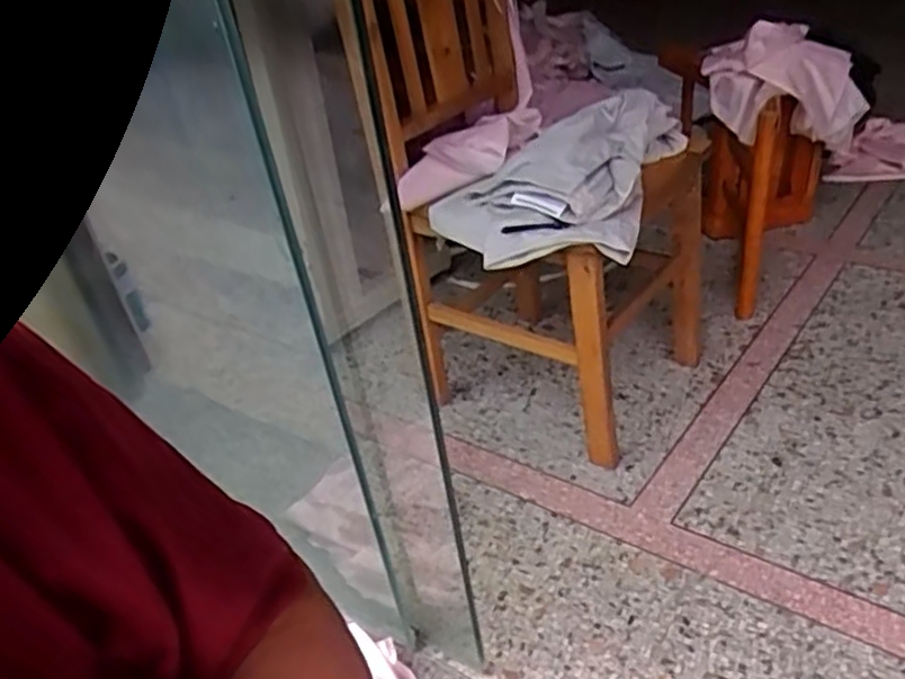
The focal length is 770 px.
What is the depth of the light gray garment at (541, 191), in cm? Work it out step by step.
Opposite edges: (482, 265), (682, 132)
Actual size ≈ 34.9 cm
Apparent size = √((682 - 482)² + (265 - 132)²) = 240 px
Distance = focal length × actual size / apparent size = 770 × 34.9 / 240 = 112.0 cm
